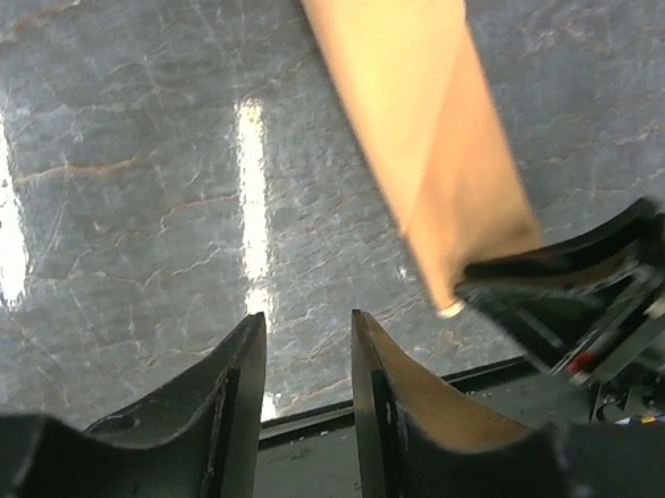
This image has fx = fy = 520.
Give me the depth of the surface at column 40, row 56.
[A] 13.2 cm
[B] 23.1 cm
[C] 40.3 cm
B

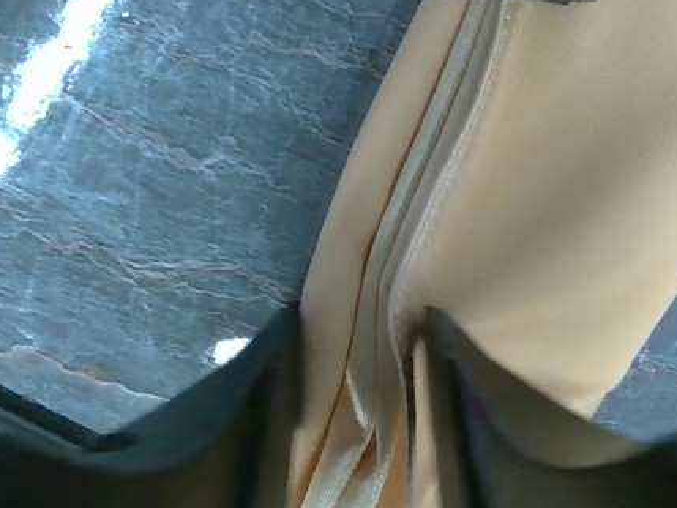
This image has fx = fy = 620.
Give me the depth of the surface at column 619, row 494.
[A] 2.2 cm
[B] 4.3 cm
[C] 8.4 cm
B

